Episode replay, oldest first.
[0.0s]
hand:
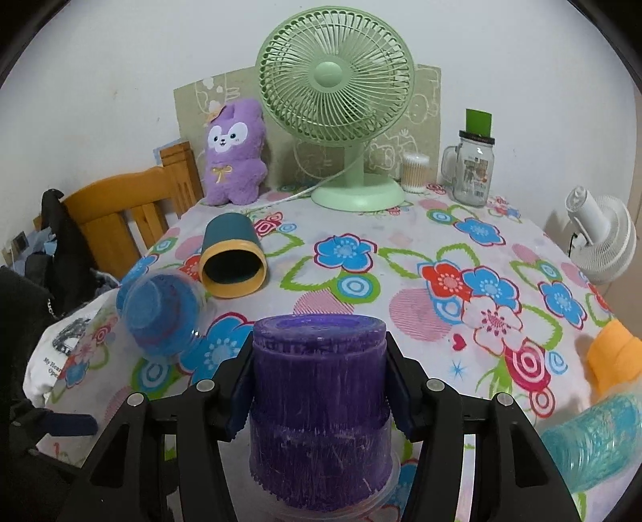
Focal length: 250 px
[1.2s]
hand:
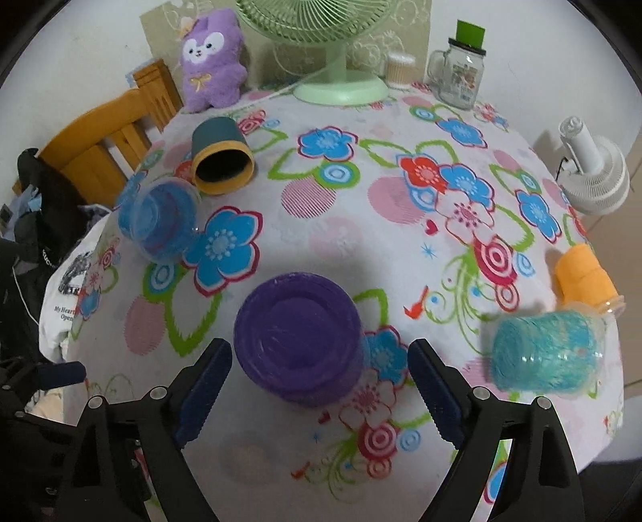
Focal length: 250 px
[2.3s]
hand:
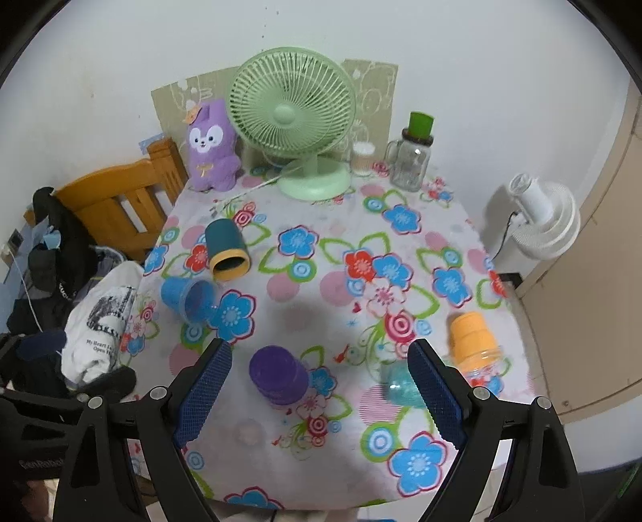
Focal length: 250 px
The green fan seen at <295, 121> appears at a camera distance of 33.3 cm.
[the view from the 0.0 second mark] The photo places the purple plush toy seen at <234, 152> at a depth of 40.2 cm.
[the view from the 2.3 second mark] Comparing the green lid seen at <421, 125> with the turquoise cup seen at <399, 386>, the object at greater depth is the green lid.
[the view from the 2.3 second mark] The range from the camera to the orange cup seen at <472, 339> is 28.0 cm.
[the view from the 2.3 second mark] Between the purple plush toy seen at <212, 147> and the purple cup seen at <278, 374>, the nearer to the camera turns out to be the purple cup.
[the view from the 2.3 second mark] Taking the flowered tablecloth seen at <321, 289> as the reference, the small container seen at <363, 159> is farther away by 14.5 cm.
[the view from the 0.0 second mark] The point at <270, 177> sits 52.8 cm from the camera.
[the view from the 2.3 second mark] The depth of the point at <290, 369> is 24.5 cm.
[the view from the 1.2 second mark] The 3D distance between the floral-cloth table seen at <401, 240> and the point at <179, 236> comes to 21.2 cm.
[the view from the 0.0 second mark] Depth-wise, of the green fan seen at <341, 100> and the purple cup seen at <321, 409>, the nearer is the purple cup.
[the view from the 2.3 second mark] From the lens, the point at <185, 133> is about 50.5 cm away.
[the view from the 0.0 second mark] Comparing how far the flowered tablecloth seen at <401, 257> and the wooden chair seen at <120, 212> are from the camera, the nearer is the flowered tablecloth.
